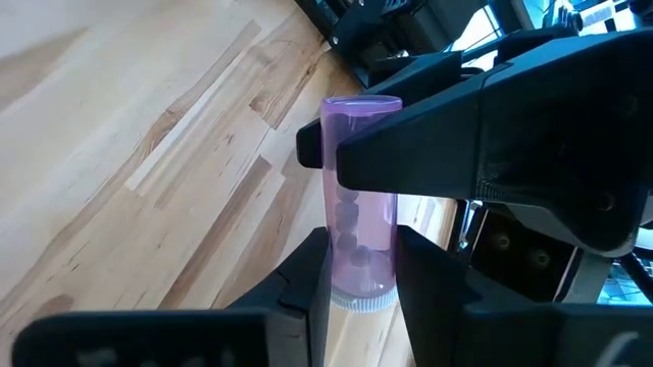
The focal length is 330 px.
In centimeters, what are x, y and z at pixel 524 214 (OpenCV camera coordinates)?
(6.1, 1.0, 10.4)

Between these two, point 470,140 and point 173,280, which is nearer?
point 470,140

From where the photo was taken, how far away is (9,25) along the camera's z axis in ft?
0.828

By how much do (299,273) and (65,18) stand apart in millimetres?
339

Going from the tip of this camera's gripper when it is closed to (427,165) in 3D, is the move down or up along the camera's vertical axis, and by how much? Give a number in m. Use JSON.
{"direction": "up", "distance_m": 0.023}

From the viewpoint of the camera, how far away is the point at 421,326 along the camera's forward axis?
0.079 metres

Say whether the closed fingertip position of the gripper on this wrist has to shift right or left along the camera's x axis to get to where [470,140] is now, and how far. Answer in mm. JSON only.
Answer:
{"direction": "right", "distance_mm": 25}

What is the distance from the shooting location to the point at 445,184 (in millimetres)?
88

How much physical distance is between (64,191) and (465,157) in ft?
0.993

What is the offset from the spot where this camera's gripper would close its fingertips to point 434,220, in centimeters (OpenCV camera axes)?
(17.6, 5.0, 50.2)

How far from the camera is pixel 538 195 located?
0.093 metres

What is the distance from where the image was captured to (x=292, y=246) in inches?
15.69

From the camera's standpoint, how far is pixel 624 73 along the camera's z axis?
82 mm

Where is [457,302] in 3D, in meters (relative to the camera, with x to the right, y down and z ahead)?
(0.023, 0.022, 0.061)

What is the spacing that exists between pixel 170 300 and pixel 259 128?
0.203 m

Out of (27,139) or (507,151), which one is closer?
(507,151)

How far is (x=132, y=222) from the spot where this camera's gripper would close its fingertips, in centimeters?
26.0

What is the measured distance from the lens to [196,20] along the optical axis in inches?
13.98

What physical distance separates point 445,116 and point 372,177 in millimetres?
24

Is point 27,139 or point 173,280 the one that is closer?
point 27,139

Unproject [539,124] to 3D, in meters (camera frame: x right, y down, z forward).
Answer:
(0.054, -0.015, 0.086)

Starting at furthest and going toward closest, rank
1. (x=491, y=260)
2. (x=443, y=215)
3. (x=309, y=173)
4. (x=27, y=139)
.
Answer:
(x=443, y=215), (x=309, y=173), (x=27, y=139), (x=491, y=260)

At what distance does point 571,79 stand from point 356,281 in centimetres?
7.9

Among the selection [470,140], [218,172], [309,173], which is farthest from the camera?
[309,173]

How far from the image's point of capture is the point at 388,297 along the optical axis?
10.2cm

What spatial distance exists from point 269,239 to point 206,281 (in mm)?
82

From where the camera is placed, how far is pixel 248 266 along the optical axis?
0.357 meters
